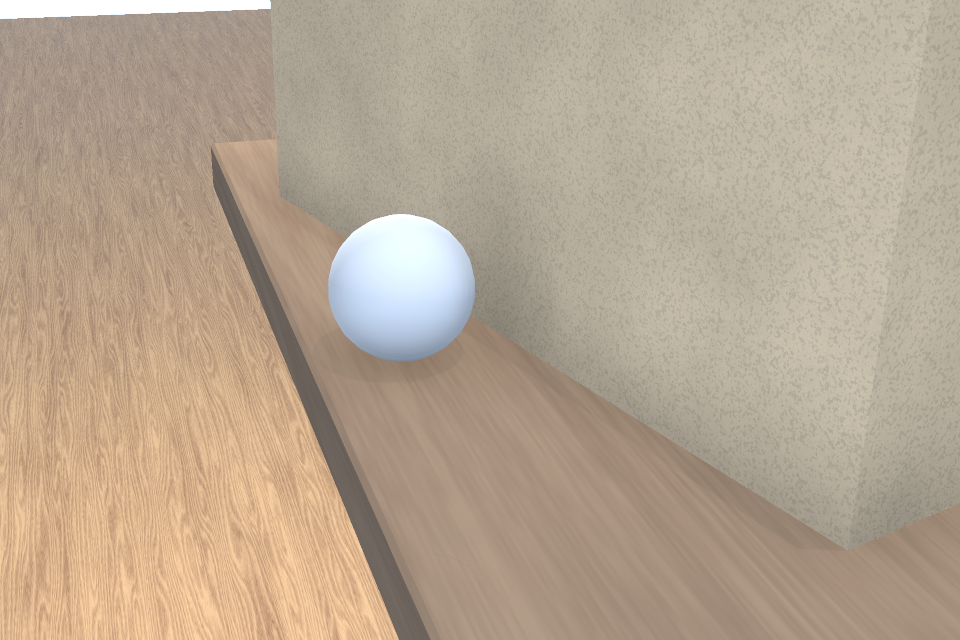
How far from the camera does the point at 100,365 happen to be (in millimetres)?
2034

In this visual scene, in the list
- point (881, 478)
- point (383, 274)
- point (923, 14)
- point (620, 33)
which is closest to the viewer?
point (923, 14)

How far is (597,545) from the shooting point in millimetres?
386

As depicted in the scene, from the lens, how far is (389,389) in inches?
18.92

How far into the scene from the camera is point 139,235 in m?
2.591

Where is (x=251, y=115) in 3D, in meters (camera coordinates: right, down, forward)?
(-0.618, -0.553, 3.482)

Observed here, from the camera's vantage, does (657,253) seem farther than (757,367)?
Yes

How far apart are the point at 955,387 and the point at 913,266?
0.053 meters

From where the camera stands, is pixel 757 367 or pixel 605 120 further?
pixel 605 120

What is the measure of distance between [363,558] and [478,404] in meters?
1.120

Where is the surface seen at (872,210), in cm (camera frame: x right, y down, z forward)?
(10.7, -3.0, 35.1)

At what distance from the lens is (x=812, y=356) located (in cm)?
38.2

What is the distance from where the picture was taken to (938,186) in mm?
349

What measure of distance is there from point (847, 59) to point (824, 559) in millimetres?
145

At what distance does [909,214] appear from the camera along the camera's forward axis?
34.6cm

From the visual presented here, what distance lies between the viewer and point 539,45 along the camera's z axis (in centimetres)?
46.5
